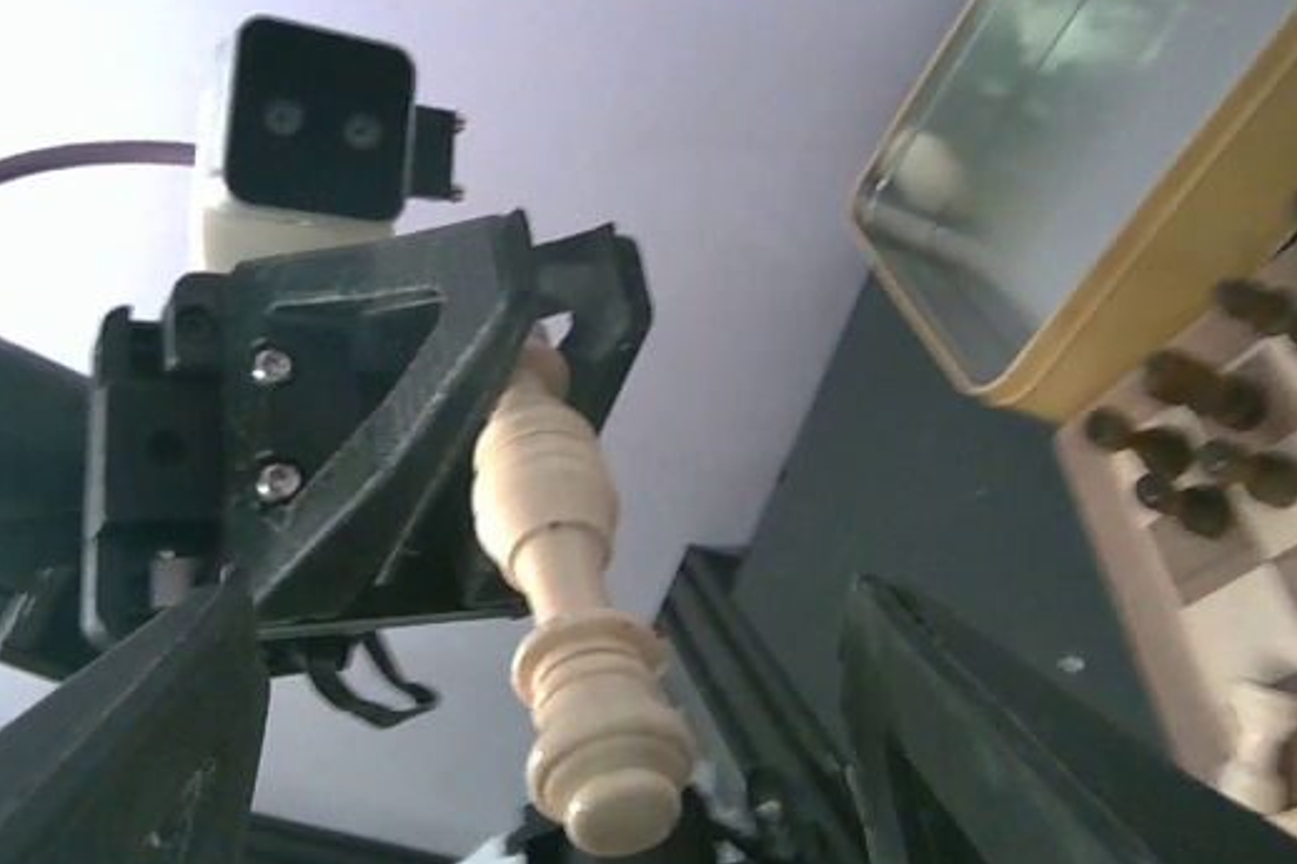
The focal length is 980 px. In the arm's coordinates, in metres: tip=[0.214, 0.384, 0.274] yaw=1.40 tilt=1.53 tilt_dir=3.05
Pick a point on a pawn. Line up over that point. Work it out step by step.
Pawn: pixel (1268, 477)
Spot straight below the gripper: (584, 643)
Error right in the image ≈ -0.018 m (measured in the arm's xy plane; from this camera angle, the point appears right of the landing spot)
Error up in the image ≈ 0.147 m
Image right, in the arm's axes = (cos(yaw), sin(yaw)) = (cos(1.40), sin(1.40)) = (0.170, 0.985)
Image up, in the arm's axes = (-sin(yaw), cos(yaw)) = (-0.985, 0.170)
Move = error right × image right + error up × image up = -0.018 × (0.170, 0.985) + 0.147 × (-0.985, 0.170) = (-0.148, 0.007) m
Goal = tip + move = (0.214, 0.384) + (-0.148, 0.007) = (0.066, 0.391) m
Length of the move = √((-0.148)² + 0.007²) = 0.148 m
Lined up already (within 0.02 m)? 0.148 ≥ 0.02, so no
